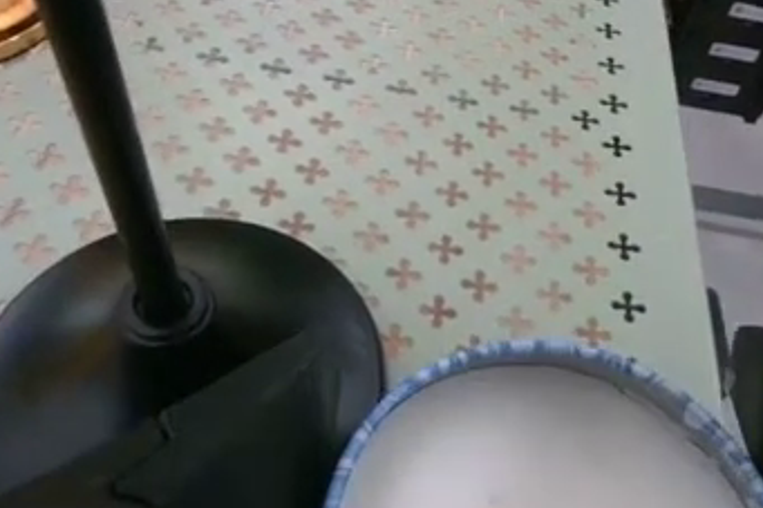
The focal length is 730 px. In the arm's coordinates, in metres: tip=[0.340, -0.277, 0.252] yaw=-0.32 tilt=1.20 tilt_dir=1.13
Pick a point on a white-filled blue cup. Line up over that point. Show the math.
White-filled blue cup: pixel (551, 500)
Spot straight below the gripper: (542, 365)
Offset right in the picture: about 0.000 m
Offset up in the picture: about -0.021 m
Picture right, in the arm's axes = (cos(yaw), sin(yaw)) = (cos(-0.32), sin(-0.32)) = (0.949, -0.315)
Picture up, in the arm's axes = (-sin(yaw), cos(yaw)) = (0.315, 0.949)
Move = offset right * picture right + offset up * picture up = 0.000 * (0.949, -0.315) + (-0.021) * (0.315, 0.949) = (-0.007, -0.020) m
Goal = tip + move = (0.340, -0.277) + (-0.007, -0.020) = (0.333, -0.297) m
Length of the move = sqrt((-0.007)^2 + (-0.020)^2) = 0.021 m
Lined up before moving (within 0.02 m)? 0.021 >= 0.02, so no
